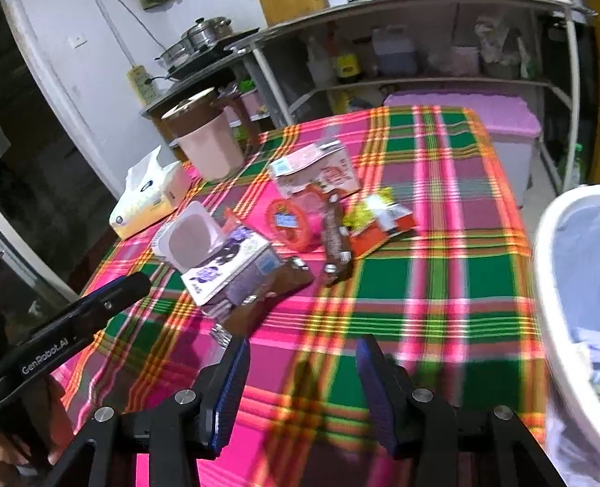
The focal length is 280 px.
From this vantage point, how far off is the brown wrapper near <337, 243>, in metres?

~0.215m

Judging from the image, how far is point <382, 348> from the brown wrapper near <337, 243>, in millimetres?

~89mm

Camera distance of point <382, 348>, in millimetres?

~155mm

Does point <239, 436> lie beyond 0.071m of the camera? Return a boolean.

True

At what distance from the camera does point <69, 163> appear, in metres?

~1.399m

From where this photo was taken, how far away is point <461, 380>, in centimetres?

~12.2cm

